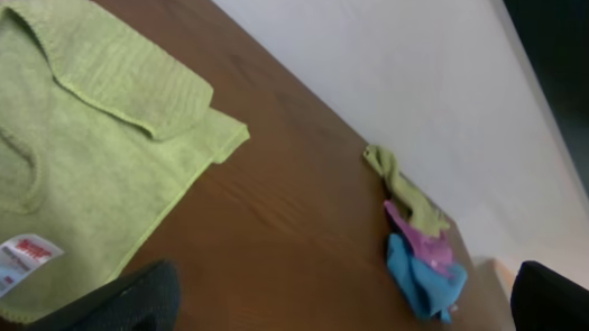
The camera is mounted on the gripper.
| TCP to the small white tag at (9,263) along tool axis | 73 mm |
| the small white tag at (9,263) horizontal offset from tool tip | 175 mm left |
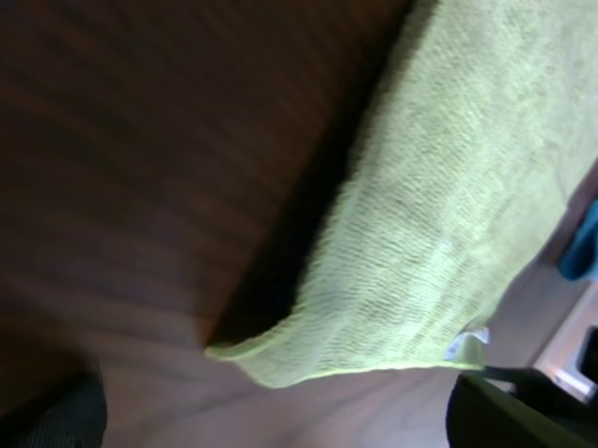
| TCP to the cloth at (518,75) along tool axis | 96 mm |
| the cloth at (518,75) horizontal offset from tool tip | 90 mm right |
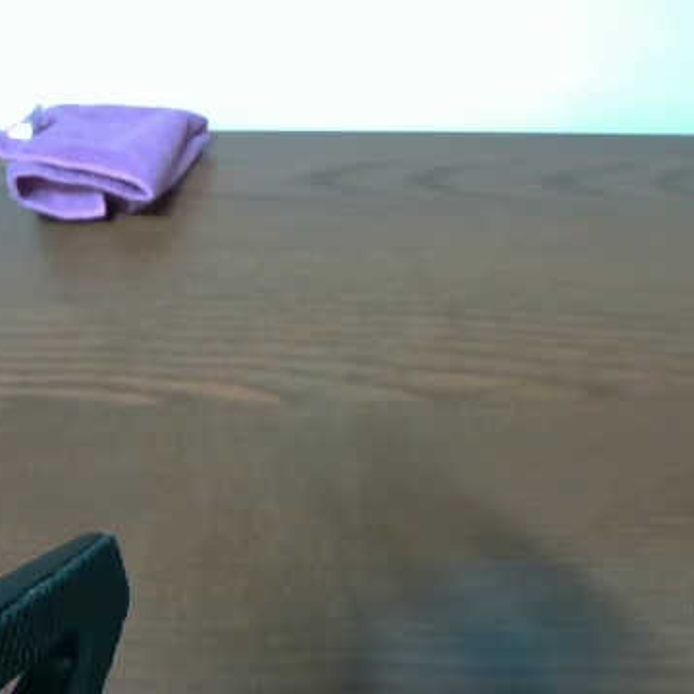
| TCP to the purple cloth at (105,153) along tool axis | 384 mm |
| the purple cloth at (105,153) horizontal offset from tool tip | 215 mm left |
